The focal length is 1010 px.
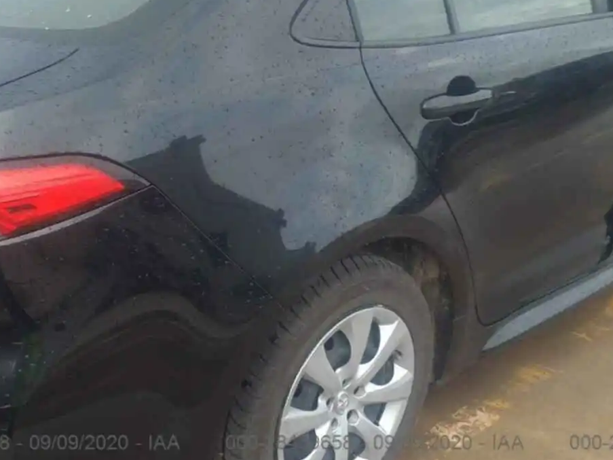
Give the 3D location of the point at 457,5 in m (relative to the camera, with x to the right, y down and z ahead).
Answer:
(0.37, -0.56, 2.53)

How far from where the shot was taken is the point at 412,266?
98.7 inches

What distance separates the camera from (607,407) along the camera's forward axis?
3150 mm

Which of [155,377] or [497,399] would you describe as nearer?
[155,377]

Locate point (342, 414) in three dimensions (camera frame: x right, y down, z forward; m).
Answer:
(0.08, 0.43, 2.40)

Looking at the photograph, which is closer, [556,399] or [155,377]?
[155,377]

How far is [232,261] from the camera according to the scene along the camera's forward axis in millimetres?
1972

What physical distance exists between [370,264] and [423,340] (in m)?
0.37

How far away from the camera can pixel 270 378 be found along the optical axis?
214cm

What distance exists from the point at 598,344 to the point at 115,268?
2.16 meters

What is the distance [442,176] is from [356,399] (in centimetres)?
56

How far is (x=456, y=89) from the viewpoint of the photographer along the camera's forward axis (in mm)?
2424

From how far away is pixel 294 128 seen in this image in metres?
2.08

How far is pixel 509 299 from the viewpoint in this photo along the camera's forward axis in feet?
9.35

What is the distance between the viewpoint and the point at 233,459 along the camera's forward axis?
218 cm

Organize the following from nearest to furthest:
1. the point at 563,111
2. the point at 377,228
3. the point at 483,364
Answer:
the point at 377,228, the point at 563,111, the point at 483,364

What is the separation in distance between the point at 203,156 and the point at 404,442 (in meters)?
1.10

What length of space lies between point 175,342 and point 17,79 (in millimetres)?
583

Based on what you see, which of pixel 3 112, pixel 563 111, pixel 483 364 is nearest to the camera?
pixel 3 112

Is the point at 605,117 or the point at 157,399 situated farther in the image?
the point at 605,117

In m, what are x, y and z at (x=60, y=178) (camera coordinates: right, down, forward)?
(-0.43, -0.09, 1.74)

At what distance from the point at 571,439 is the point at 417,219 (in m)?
1.01

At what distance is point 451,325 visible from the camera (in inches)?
106
